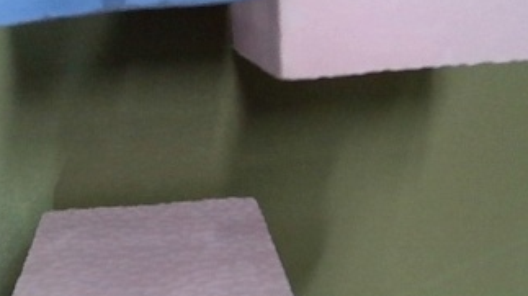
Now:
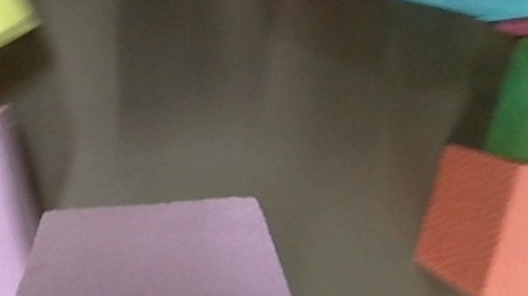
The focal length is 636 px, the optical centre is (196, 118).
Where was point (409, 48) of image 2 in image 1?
out of view
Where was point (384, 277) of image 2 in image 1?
out of view
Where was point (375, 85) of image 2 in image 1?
out of view
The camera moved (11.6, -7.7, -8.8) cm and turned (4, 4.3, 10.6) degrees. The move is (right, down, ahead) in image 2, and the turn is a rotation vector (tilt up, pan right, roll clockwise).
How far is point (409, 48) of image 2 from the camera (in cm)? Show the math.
Match in image 1: out of view, so can't triangulate
Depth by eye ≈ 30.4 cm
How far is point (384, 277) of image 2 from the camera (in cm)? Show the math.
Match in image 1: out of view, so can't triangulate
Depth by eye ≈ 31.3 cm
